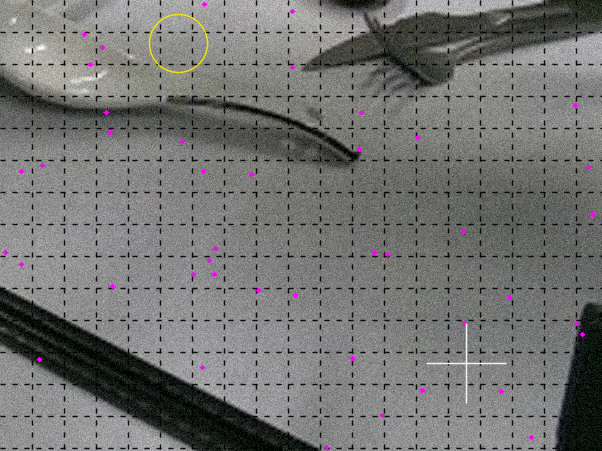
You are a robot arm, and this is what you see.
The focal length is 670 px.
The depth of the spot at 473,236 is 23.2 centimetres.
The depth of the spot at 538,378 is 19.5 centimetres.
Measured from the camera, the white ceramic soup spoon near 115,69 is 22.1 centimetres away.
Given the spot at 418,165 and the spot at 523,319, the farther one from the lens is the spot at 418,165.
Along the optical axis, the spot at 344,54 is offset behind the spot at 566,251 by 5.3 centimetres.
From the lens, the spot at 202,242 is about 19.2 centimetres away.
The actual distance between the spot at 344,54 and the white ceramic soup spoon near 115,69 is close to 10.8 centimetres.
